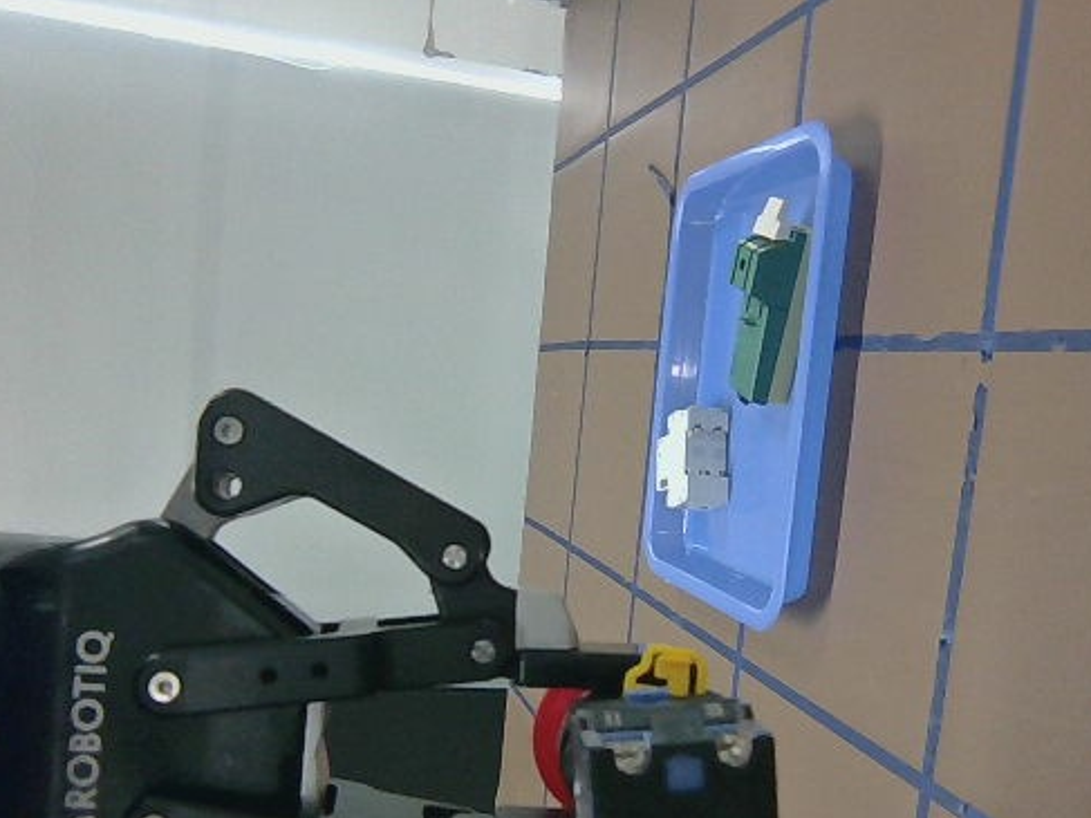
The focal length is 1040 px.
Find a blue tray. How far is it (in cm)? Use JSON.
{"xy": [740, 556], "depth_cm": 79.2}
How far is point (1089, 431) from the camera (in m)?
0.466
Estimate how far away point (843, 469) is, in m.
0.659
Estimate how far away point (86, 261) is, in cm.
185.6
